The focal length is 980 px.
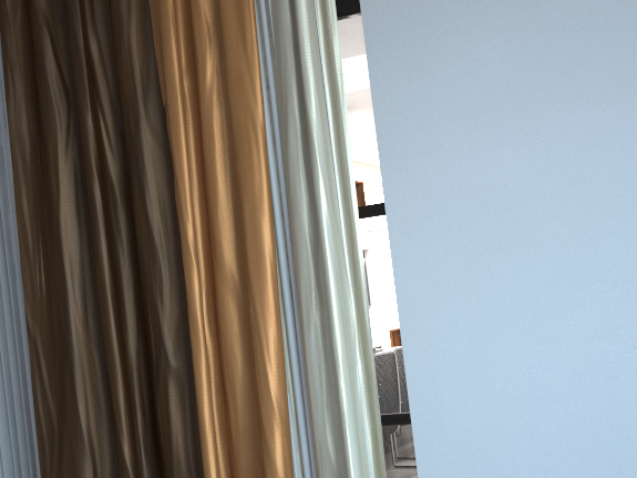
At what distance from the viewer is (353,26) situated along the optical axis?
8.00 ft

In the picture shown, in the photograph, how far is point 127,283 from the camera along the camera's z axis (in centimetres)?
235

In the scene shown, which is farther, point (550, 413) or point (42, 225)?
point (42, 225)

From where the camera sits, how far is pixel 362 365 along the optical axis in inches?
83.4

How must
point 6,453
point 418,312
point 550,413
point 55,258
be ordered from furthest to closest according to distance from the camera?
point 6,453
point 55,258
point 418,312
point 550,413

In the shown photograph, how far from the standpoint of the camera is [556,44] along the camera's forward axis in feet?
6.57

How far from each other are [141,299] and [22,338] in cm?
41

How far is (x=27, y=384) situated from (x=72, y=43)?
86 cm

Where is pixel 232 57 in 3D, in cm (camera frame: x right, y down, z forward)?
(-19, -40, 221)

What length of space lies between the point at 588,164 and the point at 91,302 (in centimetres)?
118

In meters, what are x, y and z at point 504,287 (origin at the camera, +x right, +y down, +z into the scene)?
(0.39, 0.10, 2.04)

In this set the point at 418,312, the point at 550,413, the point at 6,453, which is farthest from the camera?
the point at 6,453

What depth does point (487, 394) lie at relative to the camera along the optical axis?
6.73 feet

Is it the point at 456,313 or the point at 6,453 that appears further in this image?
the point at 6,453

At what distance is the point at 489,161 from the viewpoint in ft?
6.76

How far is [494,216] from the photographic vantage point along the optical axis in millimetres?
2052

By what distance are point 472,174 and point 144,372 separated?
898mm

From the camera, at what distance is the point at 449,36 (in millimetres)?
2102

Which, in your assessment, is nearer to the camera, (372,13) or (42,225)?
(372,13)

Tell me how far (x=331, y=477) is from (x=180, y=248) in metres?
0.63

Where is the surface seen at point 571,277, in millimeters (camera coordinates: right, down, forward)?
(517, 79, 1981)

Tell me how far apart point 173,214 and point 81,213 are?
0.23 meters

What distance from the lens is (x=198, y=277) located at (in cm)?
221
